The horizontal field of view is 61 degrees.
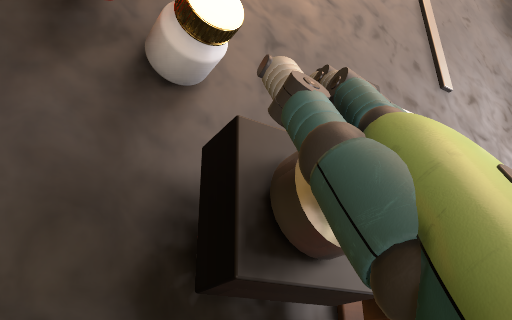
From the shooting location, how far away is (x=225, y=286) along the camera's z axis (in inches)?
9.45

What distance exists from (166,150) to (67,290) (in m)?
0.12

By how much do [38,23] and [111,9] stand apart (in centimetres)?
5.9

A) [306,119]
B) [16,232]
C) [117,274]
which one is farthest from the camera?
[117,274]

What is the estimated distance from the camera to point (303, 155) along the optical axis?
129 millimetres

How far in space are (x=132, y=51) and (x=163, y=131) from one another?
6.9cm

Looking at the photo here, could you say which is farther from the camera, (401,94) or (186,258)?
(401,94)

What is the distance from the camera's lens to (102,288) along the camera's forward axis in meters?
0.26

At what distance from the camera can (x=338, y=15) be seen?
518mm

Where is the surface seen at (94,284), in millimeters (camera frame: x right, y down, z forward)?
(-95, 73, 255)

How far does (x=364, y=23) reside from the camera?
0.54 meters

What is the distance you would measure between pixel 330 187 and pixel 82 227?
19.8 centimetres

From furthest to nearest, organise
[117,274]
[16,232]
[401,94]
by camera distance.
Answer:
[401,94]
[117,274]
[16,232]

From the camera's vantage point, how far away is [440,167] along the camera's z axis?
0.332 ft

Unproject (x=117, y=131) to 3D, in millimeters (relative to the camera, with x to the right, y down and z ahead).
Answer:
(-96, -20, 302)

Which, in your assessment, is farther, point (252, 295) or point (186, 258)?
point (186, 258)

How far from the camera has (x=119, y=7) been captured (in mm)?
346

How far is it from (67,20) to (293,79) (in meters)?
0.23

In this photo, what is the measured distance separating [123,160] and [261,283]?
0.13 m

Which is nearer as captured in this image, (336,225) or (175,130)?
(336,225)

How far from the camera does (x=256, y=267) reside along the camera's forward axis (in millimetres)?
231

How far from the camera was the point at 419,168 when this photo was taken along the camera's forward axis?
0.10 m

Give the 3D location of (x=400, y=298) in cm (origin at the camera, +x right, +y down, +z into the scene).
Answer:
(3.1, 2.9, 9.2)
